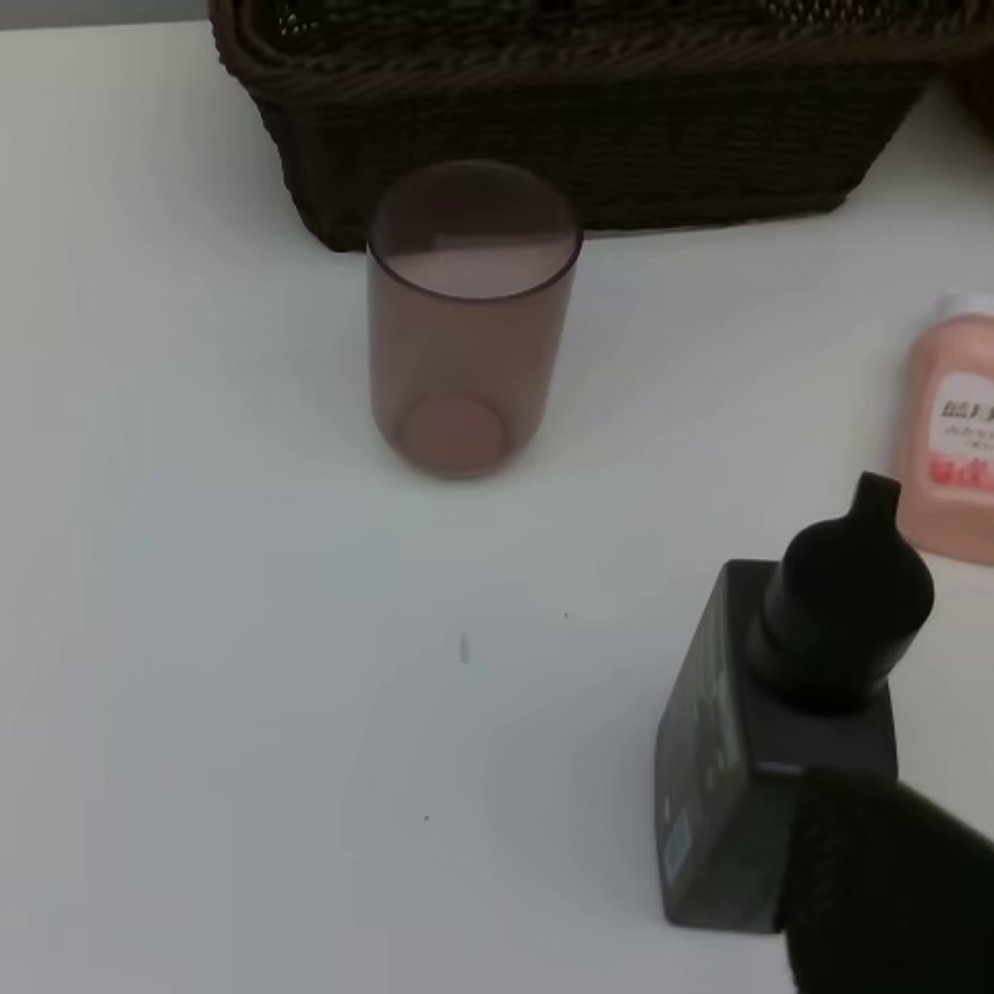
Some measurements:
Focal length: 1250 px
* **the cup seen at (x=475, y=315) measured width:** 2.4 in.
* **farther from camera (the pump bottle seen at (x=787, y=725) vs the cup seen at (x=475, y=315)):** The cup.
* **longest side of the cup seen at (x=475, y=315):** 4.1 in.
